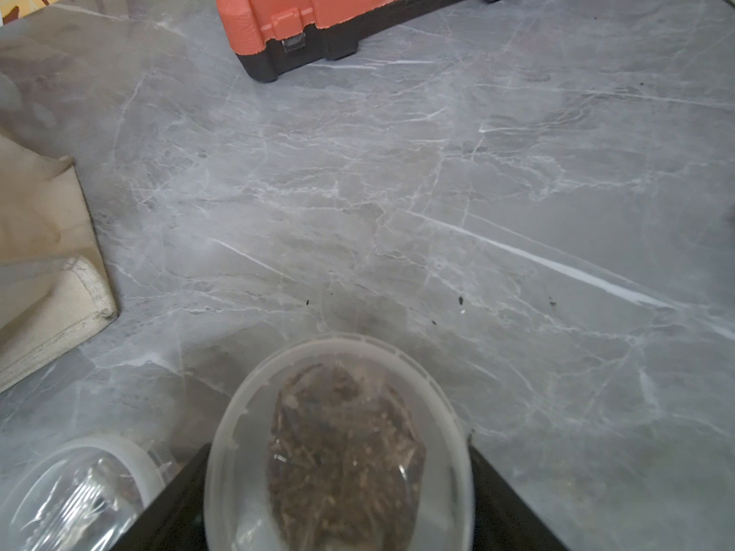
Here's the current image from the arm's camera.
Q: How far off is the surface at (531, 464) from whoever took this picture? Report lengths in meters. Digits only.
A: 0.151
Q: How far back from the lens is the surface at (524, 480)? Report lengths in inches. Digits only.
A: 5.9
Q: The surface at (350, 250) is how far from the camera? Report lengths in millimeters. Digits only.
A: 193
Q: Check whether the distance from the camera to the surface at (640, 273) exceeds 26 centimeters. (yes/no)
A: no
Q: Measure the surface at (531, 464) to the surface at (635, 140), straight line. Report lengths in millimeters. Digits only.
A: 177
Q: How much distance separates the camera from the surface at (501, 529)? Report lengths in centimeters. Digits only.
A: 6.8
